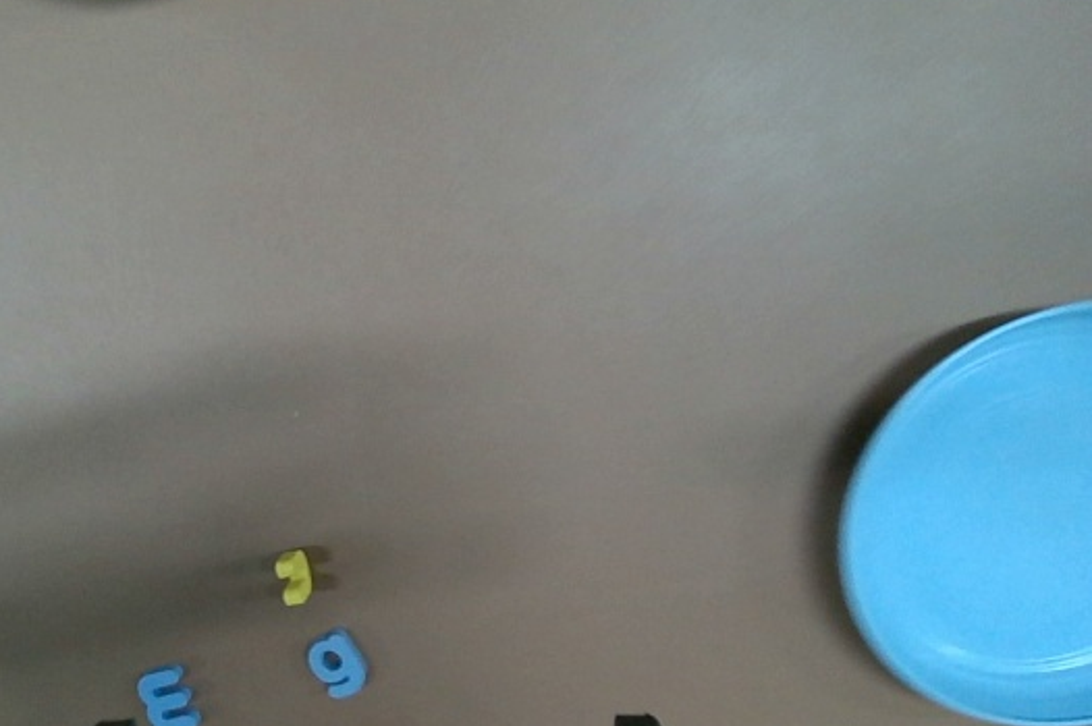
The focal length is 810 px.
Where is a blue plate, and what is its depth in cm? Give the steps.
Position in the image: (964, 546)
Edge pixels: (966, 345), (966, 712)
Span in pixels = 712 − 345 = 367 px
Real span ≈ 17.3 cm
Distance = focal length × real span ÷ span in pixels = 810 × 17.3 ÷ 367 = 38.2 cm
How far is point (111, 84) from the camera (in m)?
0.36
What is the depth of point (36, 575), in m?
0.41
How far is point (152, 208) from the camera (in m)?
0.37
